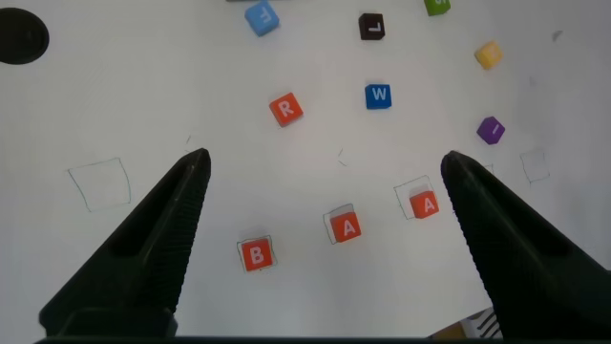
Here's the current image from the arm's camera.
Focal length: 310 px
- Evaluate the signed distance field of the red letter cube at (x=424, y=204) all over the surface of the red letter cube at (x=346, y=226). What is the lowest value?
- Roughly 8.5 cm.
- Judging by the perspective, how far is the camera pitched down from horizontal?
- Roughly 73 degrees.
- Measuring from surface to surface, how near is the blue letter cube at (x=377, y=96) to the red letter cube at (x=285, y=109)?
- Roughly 9.3 cm.
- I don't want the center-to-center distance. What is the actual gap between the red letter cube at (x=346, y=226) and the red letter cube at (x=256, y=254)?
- Roughly 7.7 cm.
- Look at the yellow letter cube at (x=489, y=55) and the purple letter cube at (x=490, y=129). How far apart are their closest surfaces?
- Roughly 7.5 cm.
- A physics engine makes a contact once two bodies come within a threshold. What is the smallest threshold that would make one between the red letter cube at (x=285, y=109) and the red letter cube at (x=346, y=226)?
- Roughly 12.5 cm.
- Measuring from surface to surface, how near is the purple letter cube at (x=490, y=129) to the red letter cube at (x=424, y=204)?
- Roughly 12.7 cm.
